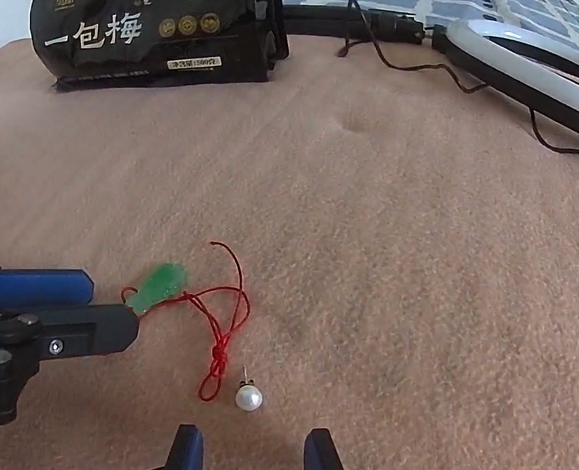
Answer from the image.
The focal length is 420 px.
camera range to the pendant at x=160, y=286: 0.175 m
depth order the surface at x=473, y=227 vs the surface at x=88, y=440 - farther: the surface at x=473, y=227
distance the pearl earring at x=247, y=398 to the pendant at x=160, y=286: 0.069 m
